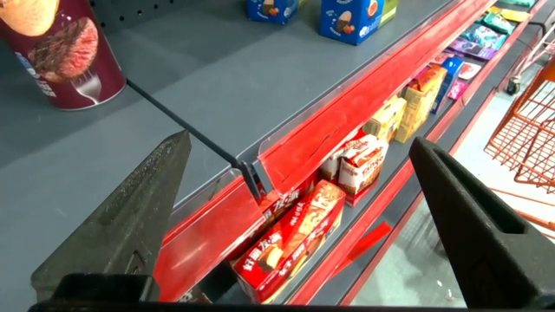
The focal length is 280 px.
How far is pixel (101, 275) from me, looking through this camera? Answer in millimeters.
69 millimeters
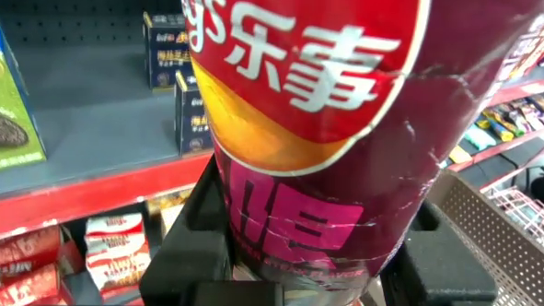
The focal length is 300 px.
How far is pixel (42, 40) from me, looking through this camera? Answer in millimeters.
471 millimeters
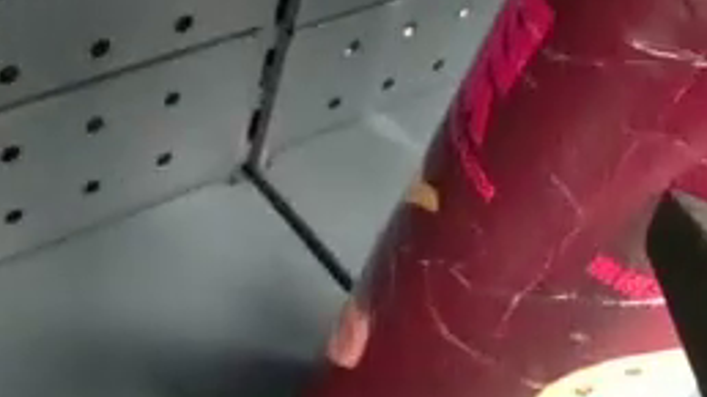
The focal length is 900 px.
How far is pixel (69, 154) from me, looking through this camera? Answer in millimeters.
249 millimeters
